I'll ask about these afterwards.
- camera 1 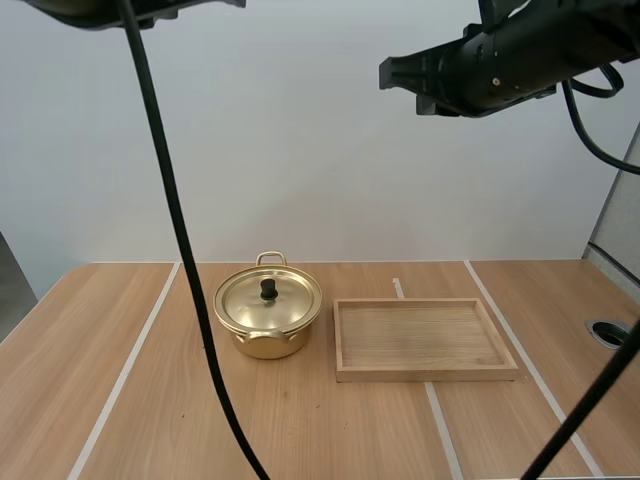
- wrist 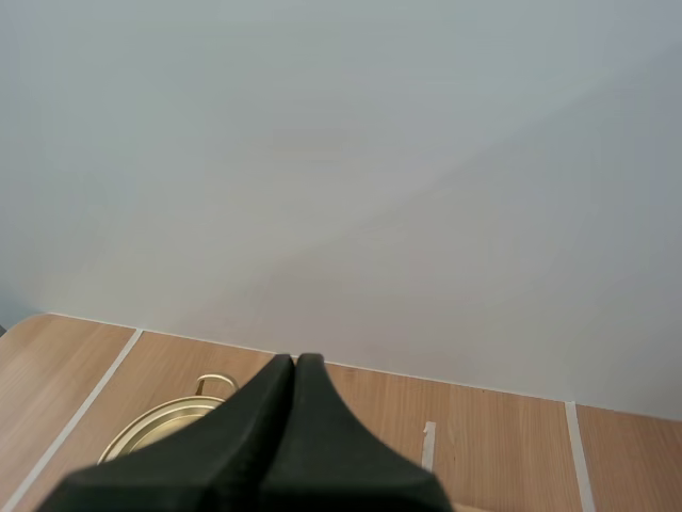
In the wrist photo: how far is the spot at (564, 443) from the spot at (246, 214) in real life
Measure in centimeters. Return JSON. {"result_cm": 43.9}
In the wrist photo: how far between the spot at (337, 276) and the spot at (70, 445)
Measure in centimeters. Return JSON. {"result_cm": 39.6}
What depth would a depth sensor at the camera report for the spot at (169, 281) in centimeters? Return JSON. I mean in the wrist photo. {"result_cm": 54.1}
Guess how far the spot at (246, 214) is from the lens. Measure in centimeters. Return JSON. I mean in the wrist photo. {"result_cm": 42.9}
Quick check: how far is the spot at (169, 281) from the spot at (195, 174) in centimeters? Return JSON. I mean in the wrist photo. {"result_cm": 19.1}
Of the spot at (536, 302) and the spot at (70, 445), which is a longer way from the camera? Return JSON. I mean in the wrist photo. {"result": "spot at (70, 445)"}
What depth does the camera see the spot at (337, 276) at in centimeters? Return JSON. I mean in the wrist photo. {"result_cm": 45.8}
